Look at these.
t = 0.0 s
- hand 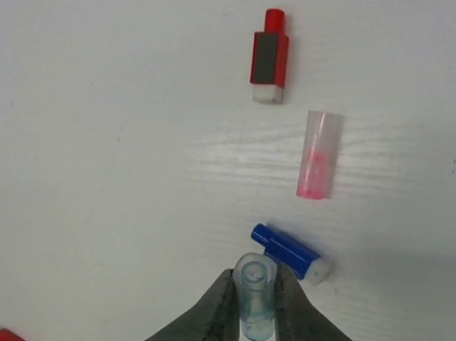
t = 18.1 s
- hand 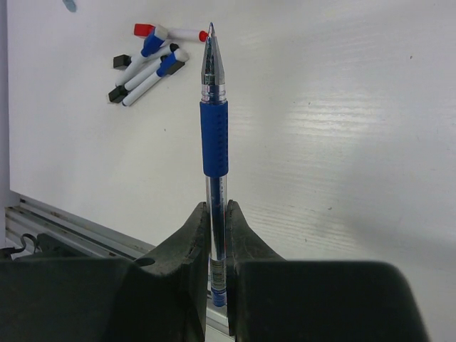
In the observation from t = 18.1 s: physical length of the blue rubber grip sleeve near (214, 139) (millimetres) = 28
